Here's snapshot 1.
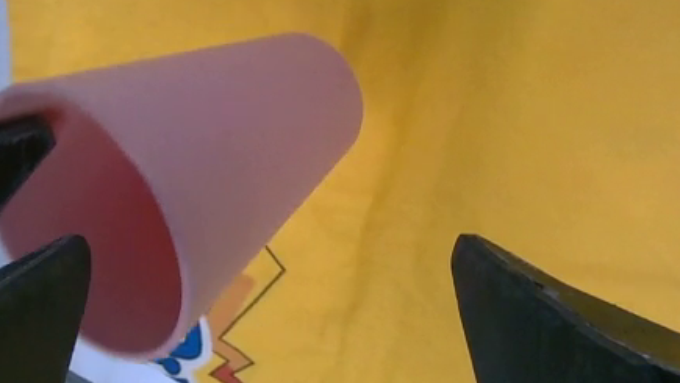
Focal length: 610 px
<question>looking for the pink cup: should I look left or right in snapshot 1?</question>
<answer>left</answer>
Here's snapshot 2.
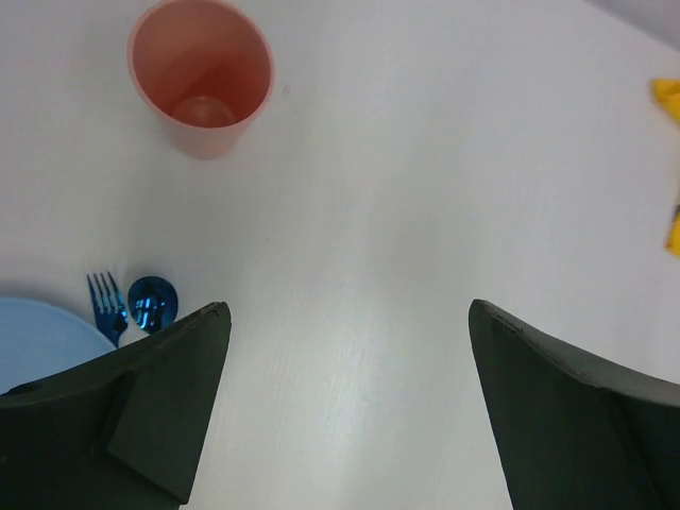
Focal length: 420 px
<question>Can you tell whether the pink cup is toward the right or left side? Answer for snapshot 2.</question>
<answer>left</answer>
